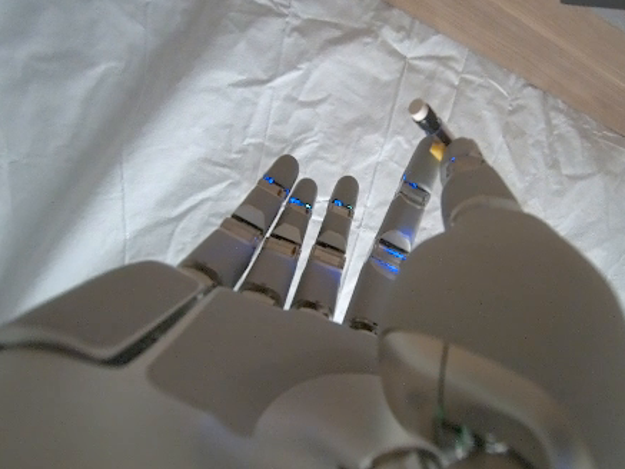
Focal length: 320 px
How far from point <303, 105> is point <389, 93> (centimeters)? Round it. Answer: 15 cm
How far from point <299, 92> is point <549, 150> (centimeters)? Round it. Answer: 51 cm
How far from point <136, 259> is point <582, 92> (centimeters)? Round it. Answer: 83 cm
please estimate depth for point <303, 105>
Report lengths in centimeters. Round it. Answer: 53 cm
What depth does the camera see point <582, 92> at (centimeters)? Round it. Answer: 49 cm
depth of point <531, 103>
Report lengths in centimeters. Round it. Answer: 56 cm
